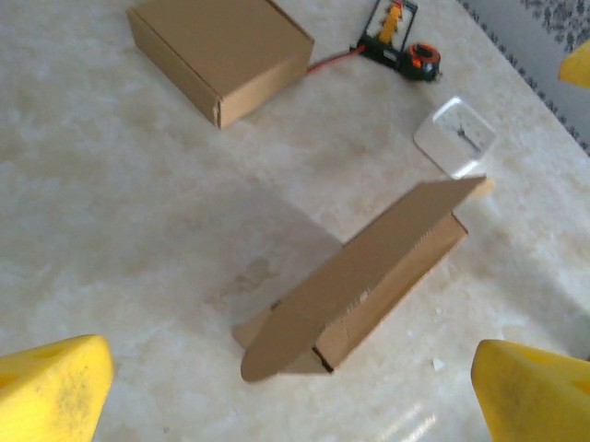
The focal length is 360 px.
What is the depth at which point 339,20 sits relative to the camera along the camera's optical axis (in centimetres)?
55.7

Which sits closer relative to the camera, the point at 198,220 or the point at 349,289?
the point at 349,289

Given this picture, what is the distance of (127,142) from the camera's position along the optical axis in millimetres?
388

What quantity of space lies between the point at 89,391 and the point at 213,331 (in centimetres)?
26.0

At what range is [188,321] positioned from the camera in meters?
0.335

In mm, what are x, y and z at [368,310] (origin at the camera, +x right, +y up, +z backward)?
(49, -53, -222)

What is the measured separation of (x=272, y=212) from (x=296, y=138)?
10.7 cm

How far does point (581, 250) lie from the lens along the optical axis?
50.1 cm

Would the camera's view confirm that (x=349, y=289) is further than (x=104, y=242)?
No

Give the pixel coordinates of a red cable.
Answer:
(332, 60)

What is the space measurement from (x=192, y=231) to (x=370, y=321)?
0.217 metres

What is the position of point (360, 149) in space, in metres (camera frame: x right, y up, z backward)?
(0.093, 0.096, -0.468)

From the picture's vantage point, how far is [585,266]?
0.491m

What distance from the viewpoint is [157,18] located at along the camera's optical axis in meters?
0.397

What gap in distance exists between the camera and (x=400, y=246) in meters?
0.206

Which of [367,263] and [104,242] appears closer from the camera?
[367,263]

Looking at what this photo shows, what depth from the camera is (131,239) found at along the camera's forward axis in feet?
1.150

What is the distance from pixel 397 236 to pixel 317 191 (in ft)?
0.709
